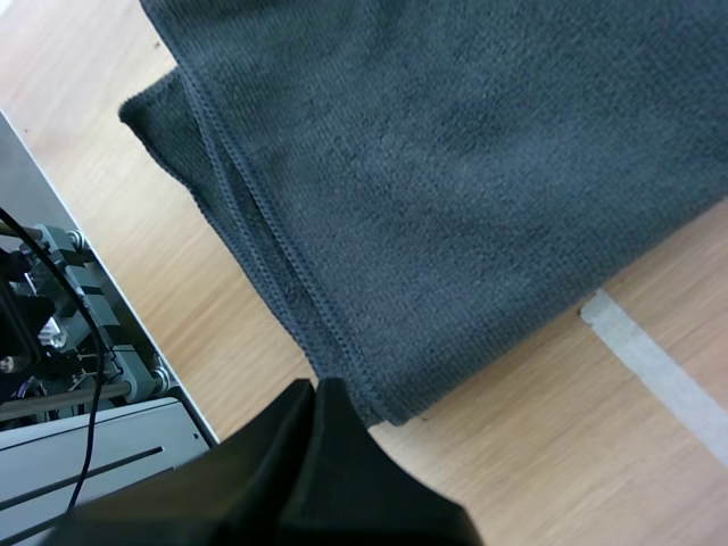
Taking 5 inches as the threshold, is pixel <80, 175> beyond it from the camera? Write 1 for yes and 0 for no. 1
Do you think the wooden table seen at <535, 454> or pixel <650, 176> is closer to the camera? I'd say pixel <650, 176>.
From this vantage point, how far off is the towel seen at <455, 171>? The towel seen at <455, 171> sits about 5.7 inches away.
Where along the depth axis is pixel <345, 339>, counting from the camera? The camera is 5.8 inches from pixel <345, 339>.
Report the depth value at pixel <455, 334>. The depth is 5.4 inches.
Which object lies further away from the lens, pixel <670, 31> or pixel <281, 356>? My answer is pixel <281, 356>.
